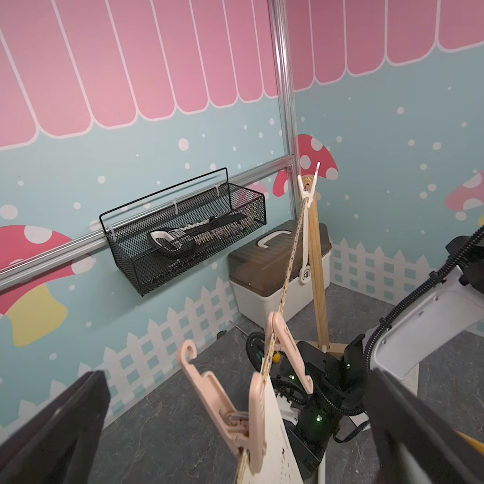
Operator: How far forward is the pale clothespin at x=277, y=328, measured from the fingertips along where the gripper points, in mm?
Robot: 91 mm.
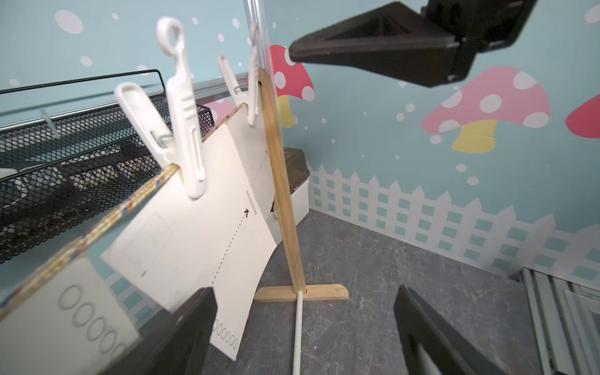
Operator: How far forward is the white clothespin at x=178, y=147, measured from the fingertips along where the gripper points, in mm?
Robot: 38 mm.
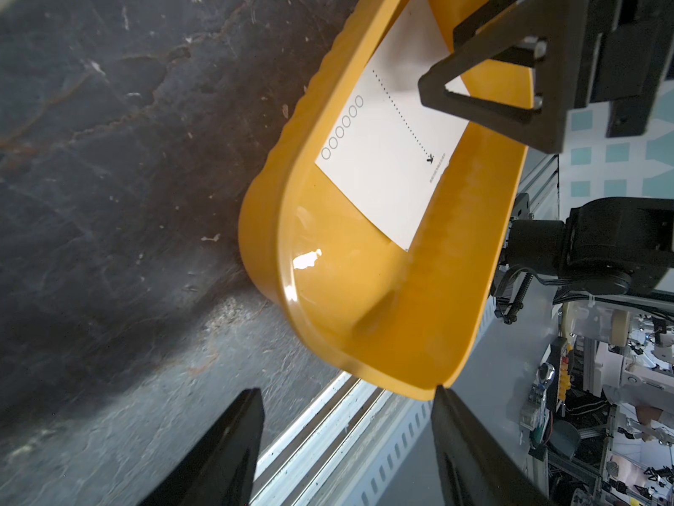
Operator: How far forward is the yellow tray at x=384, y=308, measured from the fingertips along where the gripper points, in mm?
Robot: 102 mm.
